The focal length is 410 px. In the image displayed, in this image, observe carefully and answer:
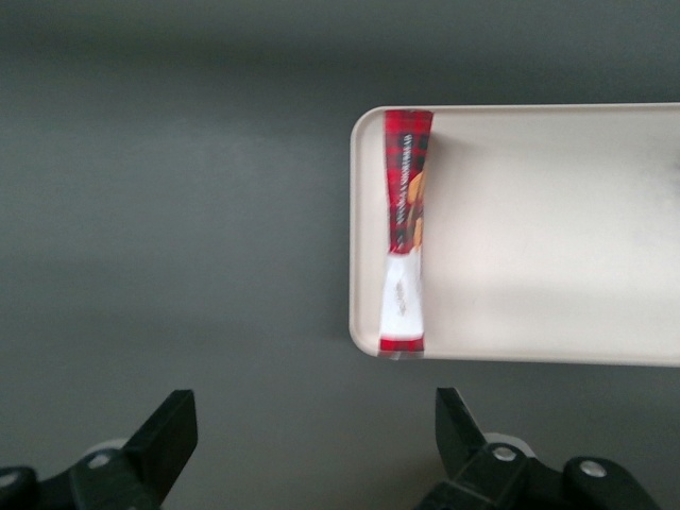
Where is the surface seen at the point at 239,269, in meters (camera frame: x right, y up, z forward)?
(-0.118, -0.010, 0.470)

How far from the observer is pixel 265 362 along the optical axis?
18.98 inches

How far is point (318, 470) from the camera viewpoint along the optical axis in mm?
492

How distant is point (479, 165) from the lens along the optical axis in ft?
1.403

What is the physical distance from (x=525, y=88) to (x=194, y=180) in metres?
0.364

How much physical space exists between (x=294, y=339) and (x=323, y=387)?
0.215 feet

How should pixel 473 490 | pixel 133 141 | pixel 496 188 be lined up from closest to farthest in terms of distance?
pixel 473 490, pixel 496 188, pixel 133 141

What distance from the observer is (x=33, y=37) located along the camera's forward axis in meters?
0.459

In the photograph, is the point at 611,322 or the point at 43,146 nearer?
the point at 611,322

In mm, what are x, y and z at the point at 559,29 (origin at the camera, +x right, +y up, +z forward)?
(213, 228, 404)

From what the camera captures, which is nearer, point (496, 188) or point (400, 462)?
point (496, 188)

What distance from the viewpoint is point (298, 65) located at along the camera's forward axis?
43.4 cm

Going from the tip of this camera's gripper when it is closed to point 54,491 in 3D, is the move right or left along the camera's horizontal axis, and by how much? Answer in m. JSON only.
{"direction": "left", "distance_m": 0.058}

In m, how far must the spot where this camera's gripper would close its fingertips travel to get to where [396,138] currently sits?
0.237

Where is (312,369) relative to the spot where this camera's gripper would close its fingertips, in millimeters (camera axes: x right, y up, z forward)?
(-23, -73, 313)

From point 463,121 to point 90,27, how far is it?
418 millimetres

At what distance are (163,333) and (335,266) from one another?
224 mm

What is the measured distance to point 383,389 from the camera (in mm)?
471

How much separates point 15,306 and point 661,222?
2.427 feet

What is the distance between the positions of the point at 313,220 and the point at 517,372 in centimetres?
28.0

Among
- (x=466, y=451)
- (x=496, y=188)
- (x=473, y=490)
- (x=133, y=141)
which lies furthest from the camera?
(x=133, y=141)

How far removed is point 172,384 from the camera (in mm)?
498

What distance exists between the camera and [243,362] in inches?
19.09

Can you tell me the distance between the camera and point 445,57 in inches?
16.46

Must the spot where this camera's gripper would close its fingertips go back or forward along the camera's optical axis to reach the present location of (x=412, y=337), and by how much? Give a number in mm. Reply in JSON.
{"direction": "forward", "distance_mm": 192}

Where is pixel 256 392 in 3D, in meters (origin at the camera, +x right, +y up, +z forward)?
(-0.103, -0.157, 0.488)

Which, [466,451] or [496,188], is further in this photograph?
[496,188]
